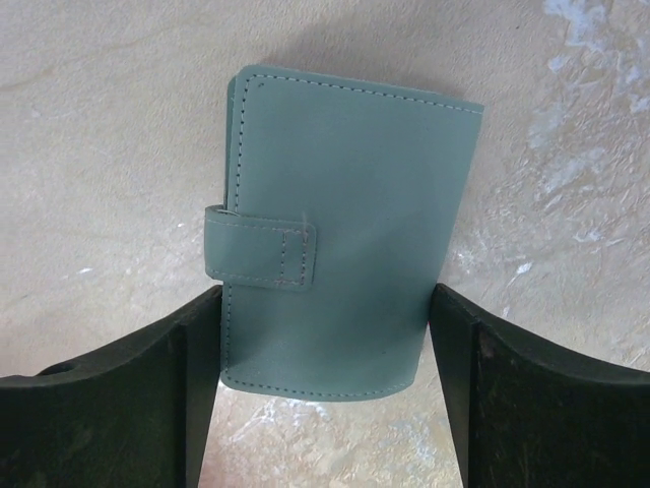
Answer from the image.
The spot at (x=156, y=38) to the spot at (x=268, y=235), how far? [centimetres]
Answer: 7.5 cm.
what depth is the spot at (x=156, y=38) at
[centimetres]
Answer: 12.8 cm.
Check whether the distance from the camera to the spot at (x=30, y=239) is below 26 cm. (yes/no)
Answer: Yes.
